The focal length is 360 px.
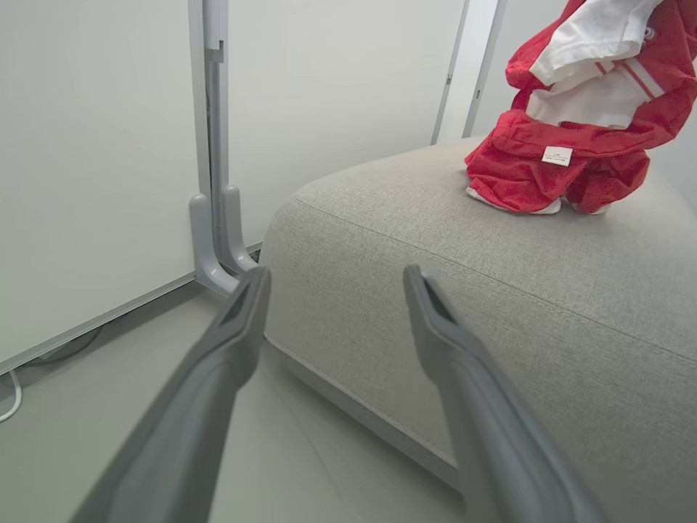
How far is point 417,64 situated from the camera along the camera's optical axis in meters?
1.122

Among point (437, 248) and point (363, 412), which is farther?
point (363, 412)

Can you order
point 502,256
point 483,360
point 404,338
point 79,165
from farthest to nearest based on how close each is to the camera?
point 79,165 → point 404,338 → point 502,256 → point 483,360

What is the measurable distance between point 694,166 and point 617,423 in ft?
4.025

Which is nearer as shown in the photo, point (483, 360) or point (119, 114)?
point (483, 360)

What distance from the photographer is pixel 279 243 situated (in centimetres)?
46.8

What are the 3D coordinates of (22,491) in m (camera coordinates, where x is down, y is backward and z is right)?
(0.286, -0.424, -0.404)

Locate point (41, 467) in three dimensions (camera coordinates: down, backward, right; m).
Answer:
(0.270, -0.451, -0.401)

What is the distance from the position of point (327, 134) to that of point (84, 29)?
56.9 centimetres

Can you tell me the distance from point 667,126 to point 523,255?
0.623 feet

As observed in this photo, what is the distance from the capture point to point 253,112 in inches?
27.56

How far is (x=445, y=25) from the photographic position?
3.835 feet

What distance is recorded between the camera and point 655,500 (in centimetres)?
28.2

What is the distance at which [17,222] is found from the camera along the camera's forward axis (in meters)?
0.442

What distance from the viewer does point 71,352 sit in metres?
0.612

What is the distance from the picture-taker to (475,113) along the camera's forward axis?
1316 mm

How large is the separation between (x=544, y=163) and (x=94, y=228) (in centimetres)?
62.1

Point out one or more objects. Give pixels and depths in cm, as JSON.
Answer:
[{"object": "clothing", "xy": [558, 173], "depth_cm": 38.4}]
